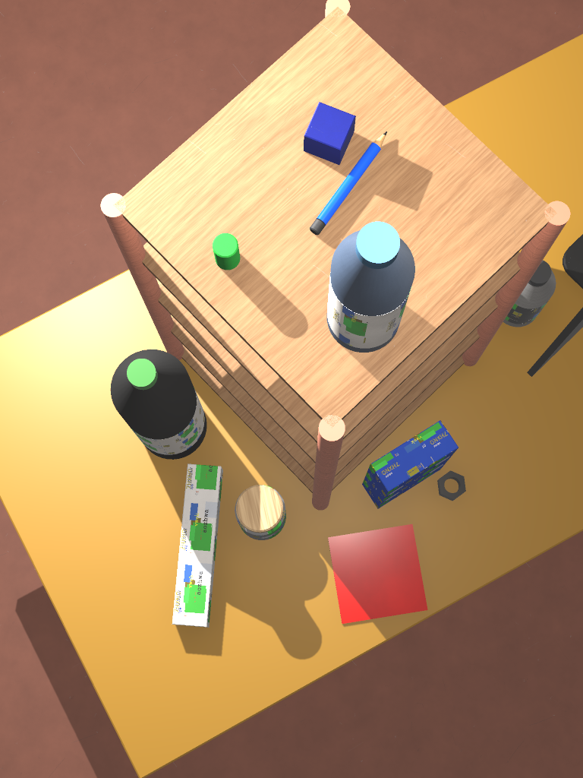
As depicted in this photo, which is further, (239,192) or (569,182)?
(569,182)

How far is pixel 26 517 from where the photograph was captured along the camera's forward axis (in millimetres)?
1505

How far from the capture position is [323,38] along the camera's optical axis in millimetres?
1053

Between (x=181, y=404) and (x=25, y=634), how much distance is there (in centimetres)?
101.9

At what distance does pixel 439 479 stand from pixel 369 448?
96 mm

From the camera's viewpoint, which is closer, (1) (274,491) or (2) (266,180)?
(2) (266,180)

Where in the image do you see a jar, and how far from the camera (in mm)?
[260, 512], 1407 mm

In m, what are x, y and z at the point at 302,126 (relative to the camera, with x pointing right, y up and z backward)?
(0.010, 0.229, -1.036)

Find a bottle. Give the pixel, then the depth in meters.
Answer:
[159,403], 1.266 meters

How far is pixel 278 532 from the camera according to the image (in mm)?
1472

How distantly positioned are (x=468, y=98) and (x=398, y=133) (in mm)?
628

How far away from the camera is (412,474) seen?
1331 millimetres

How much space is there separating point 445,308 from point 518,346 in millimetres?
570

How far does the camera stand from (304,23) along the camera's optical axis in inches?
93.95

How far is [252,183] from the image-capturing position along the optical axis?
102.6 centimetres

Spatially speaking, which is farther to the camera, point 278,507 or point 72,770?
point 72,770

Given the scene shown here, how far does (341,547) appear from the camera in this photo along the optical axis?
1.49 m

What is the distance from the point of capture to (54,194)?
2.31 meters

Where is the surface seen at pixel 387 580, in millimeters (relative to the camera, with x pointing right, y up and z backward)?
(120, -239, -1482)
